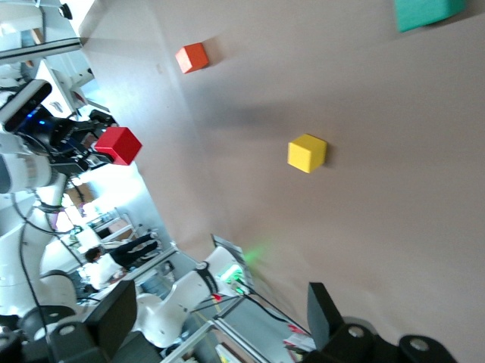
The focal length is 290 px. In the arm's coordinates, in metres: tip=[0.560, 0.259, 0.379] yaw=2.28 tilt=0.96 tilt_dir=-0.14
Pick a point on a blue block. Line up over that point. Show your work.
Blue block: pixel (413, 13)
Going straight down, the gripper lands at: (453, 98)
Gap right in the image: about -0.062 m
Gap up in the image: about 0.092 m
Image right, in the arm's axes = (cos(yaw), sin(yaw)) = (cos(2.28), sin(2.28)) = (-0.651, 0.759)
Image up, in the arm's axes = (-sin(yaw), cos(yaw)) = (-0.759, -0.651)
Move = gap right * image right + gap up * image up = -0.062 * (-0.651, 0.759) + 0.092 * (-0.759, -0.651) = (-0.029, -0.107) m
Goal = tip + move = (0.560, 0.259) + (-0.029, -0.107) = (0.531, 0.152) m
Length of the move = sqrt((-0.029)^2 + (-0.107)^2) = 0.111 m
Lined up to begin with (within 0.02 m)? 0.111 >= 0.02, so no
